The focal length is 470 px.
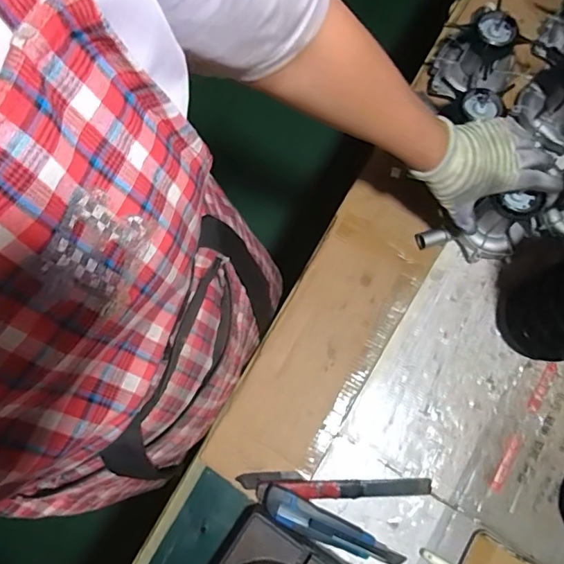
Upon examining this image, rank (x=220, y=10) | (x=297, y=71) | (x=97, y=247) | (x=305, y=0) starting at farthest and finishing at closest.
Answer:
(x=297, y=71) > (x=305, y=0) > (x=220, y=10) > (x=97, y=247)

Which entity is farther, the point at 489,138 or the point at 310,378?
the point at 310,378

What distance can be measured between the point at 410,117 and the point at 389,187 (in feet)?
0.82

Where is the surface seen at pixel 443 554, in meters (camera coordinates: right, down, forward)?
(0.196, 0.331, 0.570)

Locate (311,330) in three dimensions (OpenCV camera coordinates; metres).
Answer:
(0.040, 0.066, 0.638)

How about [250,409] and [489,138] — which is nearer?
[489,138]

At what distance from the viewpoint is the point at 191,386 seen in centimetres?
36.4

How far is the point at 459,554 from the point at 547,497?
0.13m

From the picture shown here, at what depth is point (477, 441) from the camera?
59.9 cm

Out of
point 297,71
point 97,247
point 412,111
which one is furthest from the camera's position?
point 412,111

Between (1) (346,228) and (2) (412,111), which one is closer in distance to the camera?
(2) (412,111)

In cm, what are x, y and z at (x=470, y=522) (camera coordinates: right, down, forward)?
(23.1, 29.6, 57.8)

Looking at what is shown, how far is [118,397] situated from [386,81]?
1.092ft

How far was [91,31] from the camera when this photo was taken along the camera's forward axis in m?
0.16

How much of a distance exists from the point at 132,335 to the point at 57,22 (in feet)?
0.48

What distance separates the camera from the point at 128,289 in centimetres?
21.3

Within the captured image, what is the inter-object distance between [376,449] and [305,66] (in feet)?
1.50

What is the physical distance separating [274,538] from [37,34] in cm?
55.2

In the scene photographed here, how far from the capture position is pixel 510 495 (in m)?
0.59

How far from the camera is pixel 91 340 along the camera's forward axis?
209 mm

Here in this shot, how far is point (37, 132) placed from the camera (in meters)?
0.16

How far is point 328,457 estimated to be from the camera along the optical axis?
0.60 meters

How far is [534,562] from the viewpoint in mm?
560
